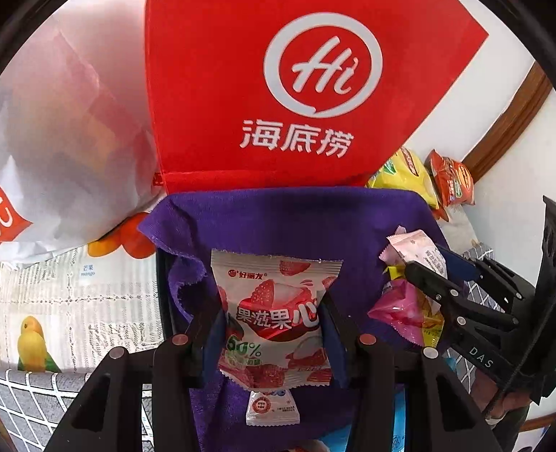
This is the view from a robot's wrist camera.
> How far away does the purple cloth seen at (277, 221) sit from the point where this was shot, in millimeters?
219 mm
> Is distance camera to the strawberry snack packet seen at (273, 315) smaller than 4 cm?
no
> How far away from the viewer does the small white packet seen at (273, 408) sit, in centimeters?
11.2 cm
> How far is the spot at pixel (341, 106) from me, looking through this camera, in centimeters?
14.5 cm
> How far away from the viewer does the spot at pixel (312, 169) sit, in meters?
0.203 m
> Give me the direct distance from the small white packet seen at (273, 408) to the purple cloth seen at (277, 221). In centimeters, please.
16.6 cm
